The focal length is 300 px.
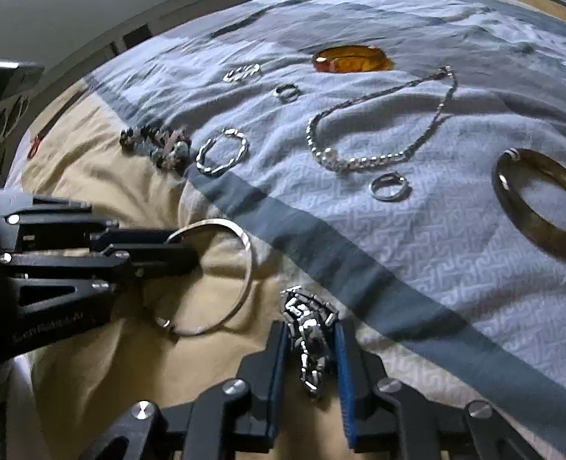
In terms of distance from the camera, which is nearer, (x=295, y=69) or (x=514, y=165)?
(x=514, y=165)

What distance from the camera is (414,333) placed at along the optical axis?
0.10 meters

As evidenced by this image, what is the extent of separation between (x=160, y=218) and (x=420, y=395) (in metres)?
0.17

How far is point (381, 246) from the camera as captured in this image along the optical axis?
0.416 feet

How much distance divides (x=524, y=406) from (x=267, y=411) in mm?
96

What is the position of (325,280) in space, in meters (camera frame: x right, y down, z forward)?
(0.017, 0.021, 0.124)

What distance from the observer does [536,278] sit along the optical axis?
9.9cm

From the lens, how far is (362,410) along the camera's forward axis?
65 mm

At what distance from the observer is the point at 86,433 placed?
0.09m

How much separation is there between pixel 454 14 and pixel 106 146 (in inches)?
22.64

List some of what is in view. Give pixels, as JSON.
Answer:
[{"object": "chain bracelet", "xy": [309, 337]}]

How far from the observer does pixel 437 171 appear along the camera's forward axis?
14.8 centimetres

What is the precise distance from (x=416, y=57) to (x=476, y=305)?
0.859 feet

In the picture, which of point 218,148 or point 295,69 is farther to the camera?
point 295,69

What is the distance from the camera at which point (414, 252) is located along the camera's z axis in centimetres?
12.1

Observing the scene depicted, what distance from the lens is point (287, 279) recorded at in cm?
12.9

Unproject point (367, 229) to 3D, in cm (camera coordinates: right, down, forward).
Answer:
(3.8, -0.1, 13.4)

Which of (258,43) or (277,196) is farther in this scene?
(258,43)
